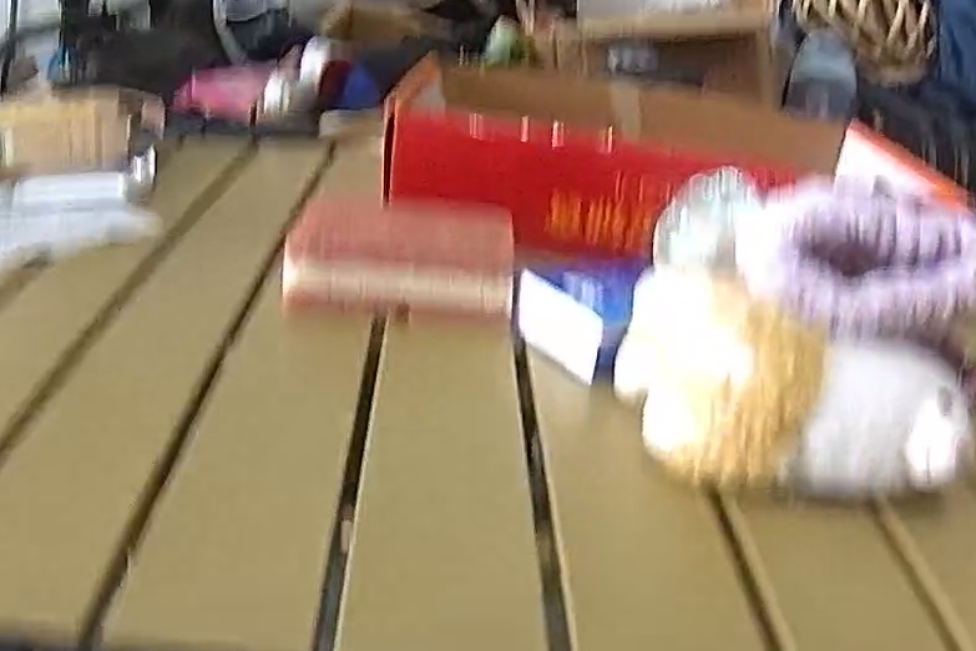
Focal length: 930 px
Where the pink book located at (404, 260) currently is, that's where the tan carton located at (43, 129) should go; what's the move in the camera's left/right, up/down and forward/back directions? Right by 263 millimetres, then down by 136 millimetres, then back by 167 millimetres.
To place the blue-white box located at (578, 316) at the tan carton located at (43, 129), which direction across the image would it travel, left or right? Left.
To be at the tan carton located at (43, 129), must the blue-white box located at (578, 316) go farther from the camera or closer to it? Farther.
